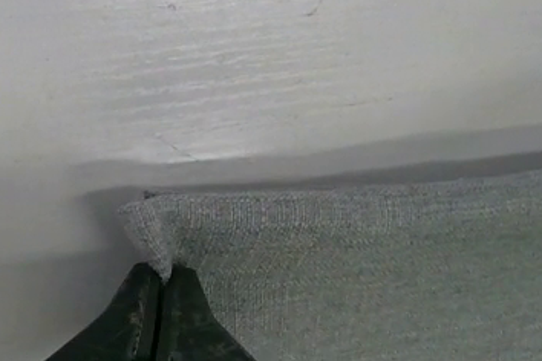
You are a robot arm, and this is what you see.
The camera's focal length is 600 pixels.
| the thin grey cloth napkin seen at (519,289) ahead of fingertips along the gripper's pointing direction | 2.2 centimetres |
| the thin grey cloth napkin seen at (519,289) left or right of hand | Right |
